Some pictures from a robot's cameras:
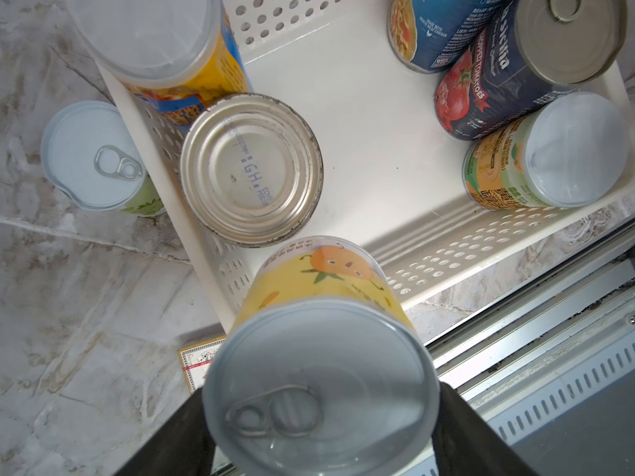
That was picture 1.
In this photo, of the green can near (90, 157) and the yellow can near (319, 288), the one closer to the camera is the yellow can.
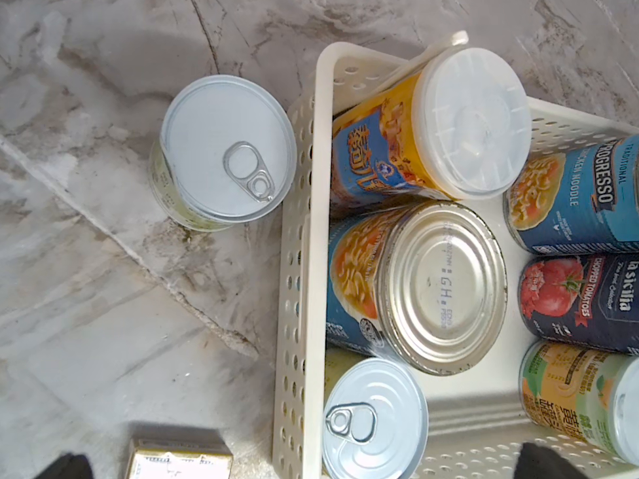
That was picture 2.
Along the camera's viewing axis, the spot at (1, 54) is 23.7 cm out.
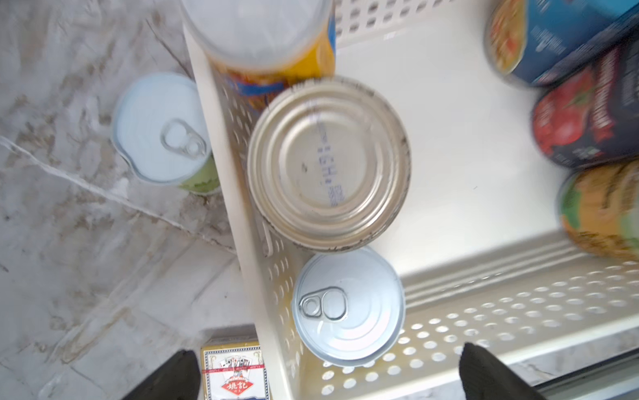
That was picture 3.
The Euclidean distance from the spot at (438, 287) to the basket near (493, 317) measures 4.8 cm.
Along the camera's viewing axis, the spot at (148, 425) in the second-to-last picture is 26.5 cm out.
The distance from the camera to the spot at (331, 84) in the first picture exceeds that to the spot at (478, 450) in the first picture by 20.3 cm.
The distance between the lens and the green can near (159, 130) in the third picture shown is 19.9 cm.
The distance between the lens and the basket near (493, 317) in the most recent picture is 19.4 cm.
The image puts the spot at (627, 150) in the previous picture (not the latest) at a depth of 32.2 cm.
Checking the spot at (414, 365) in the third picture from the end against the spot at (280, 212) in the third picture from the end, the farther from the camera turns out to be the spot at (280, 212) in the third picture from the end.
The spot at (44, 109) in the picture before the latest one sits 24.6 cm from the camera.
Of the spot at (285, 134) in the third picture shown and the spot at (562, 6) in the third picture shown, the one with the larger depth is the spot at (562, 6) in the third picture shown.
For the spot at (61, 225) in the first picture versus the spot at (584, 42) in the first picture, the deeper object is the spot at (61, 225) in the first picture.
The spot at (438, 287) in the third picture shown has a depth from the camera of 23.6 cm.
